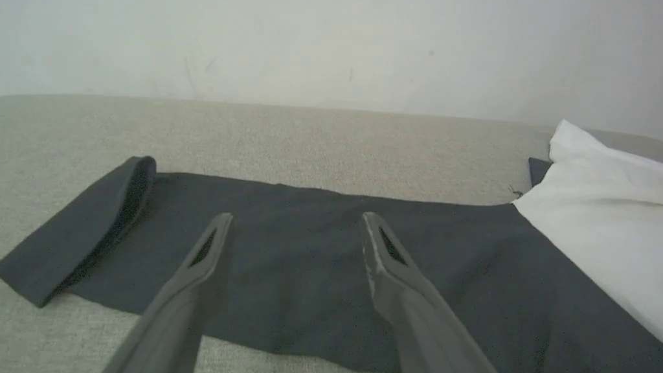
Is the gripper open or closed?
The gripper is open, with a wide gap between its two fingers.
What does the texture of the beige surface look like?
Finely speckled, like woven fabric
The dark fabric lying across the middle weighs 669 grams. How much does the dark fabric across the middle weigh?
669 grams
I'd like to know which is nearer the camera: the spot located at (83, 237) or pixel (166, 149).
The spot located at (83, 237).
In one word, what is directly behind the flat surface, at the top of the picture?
Wall
